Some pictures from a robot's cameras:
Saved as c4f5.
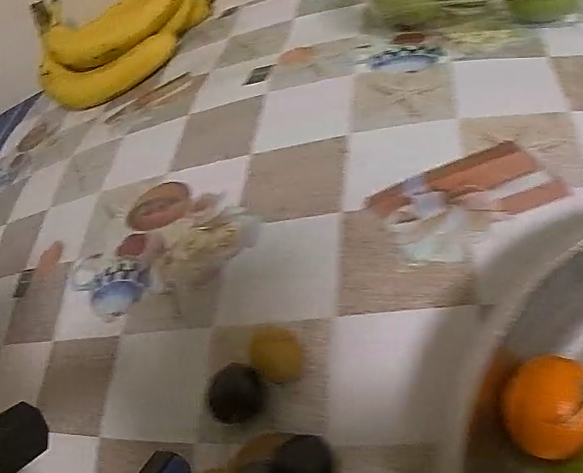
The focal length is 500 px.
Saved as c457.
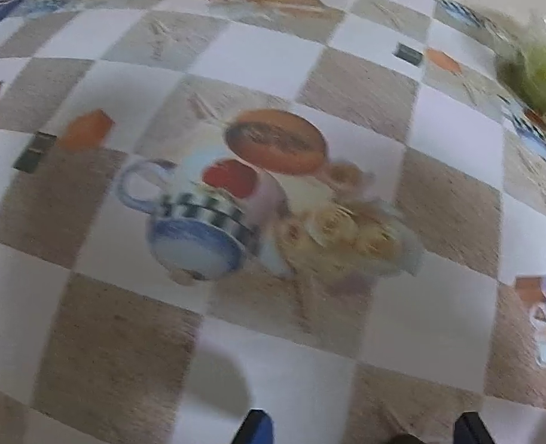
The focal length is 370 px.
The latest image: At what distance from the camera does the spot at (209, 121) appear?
About 0.184 meters.
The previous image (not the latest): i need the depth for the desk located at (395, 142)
About 0.277 meters.
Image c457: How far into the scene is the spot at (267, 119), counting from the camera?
About 0.189 meters.
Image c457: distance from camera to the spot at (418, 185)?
About 0.182 meters.
